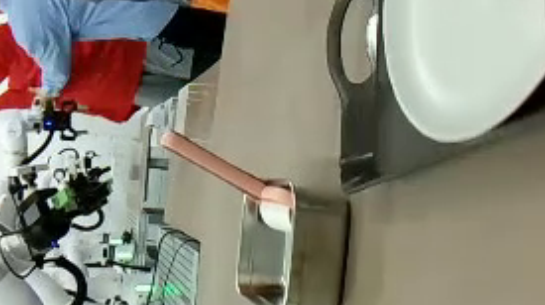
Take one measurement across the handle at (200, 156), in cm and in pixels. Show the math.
Physical size ≈ 11.0 cm
Edges: (162, 135), (264, 193)
Size in pixels = √((264 − 162)² + (193 − 135)²) = 117 px
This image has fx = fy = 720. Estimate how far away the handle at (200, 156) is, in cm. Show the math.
Depth = focal length × physical size ÷ size in pixels = 720 × 11.0 ÷ 117 = 67.7 cm
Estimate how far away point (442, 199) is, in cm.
49.4
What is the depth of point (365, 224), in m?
0.612
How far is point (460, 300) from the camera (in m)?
0.458
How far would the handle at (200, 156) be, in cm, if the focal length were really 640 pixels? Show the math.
Depth = focal length × physical size ÷ size in pixels = 640 × 11.0 ÷ 117 = 60.2 cm
